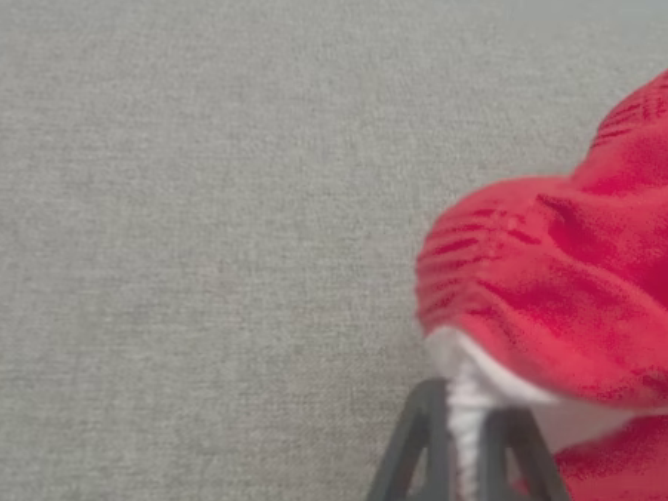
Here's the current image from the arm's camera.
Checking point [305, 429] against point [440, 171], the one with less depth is point [305, 429].
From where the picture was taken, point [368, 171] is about 21.2cm away.
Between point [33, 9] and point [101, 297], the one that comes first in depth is point [101, 297].
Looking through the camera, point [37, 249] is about 18.3cm away.
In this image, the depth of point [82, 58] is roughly 25.3cm.
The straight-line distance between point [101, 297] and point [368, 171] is 7.9cm.
